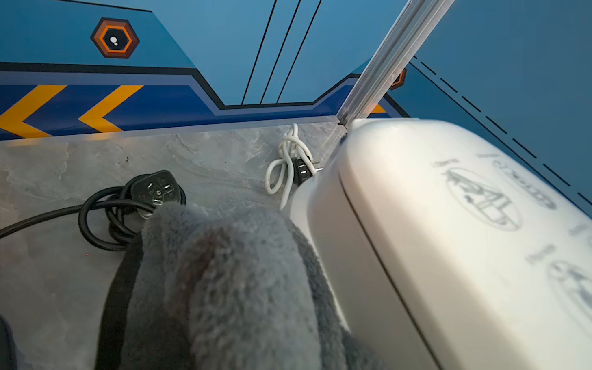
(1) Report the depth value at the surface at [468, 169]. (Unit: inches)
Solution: 4.1
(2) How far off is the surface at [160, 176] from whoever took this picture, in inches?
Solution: 10.5
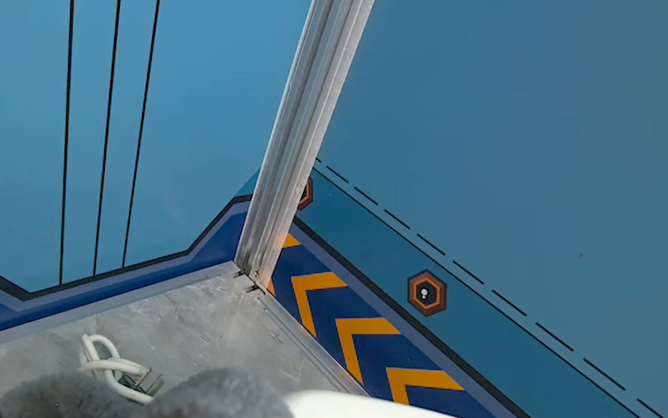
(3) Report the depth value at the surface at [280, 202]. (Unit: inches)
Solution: 24.5
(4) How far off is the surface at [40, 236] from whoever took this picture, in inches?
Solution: 16.2
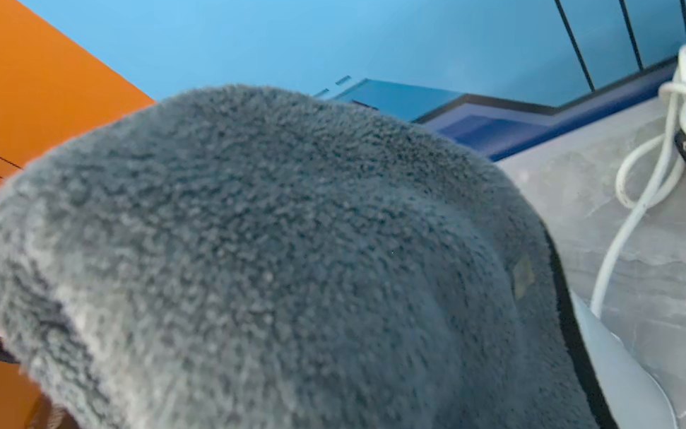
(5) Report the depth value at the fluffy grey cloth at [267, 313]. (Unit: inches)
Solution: 2.3
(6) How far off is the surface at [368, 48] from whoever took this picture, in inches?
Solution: 15.5
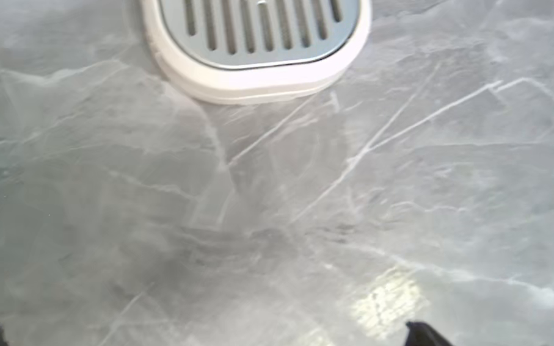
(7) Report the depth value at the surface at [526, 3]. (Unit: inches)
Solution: 10.1
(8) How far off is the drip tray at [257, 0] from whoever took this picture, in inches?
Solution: 7.7
